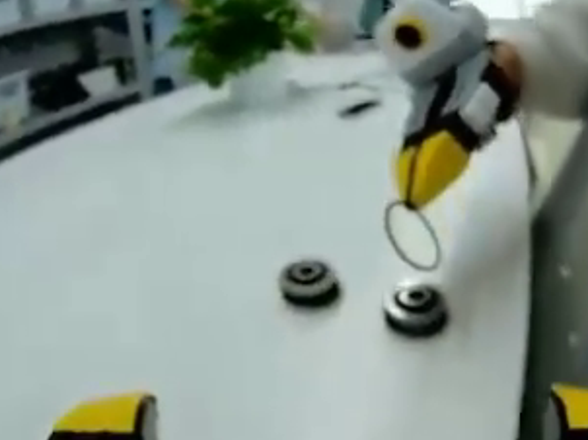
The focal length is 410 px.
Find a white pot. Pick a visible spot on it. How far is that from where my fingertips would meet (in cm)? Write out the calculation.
Where the fingertips would meet: pixel (353, 397), depth ≈ 11.6 cm
White pot: pixel (265, 82), depth ≈ 92.5 cm
Forward = object depth − fingertip depth = 92.5 − 11.6 = 80.9 cm
Right of the fingertips ≈ -18.0 cm
Down from the fingertips ≈ -34.0 cm
Straight-line distance = √(forward² + right² + down²) = √(80.9² + (-18.0)² + (-34.0)²) = 89.6 cm
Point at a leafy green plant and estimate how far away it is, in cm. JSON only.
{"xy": [236, 30], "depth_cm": 83.7}
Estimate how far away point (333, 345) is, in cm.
25.4
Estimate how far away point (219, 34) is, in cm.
83.7
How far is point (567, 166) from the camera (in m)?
0.362
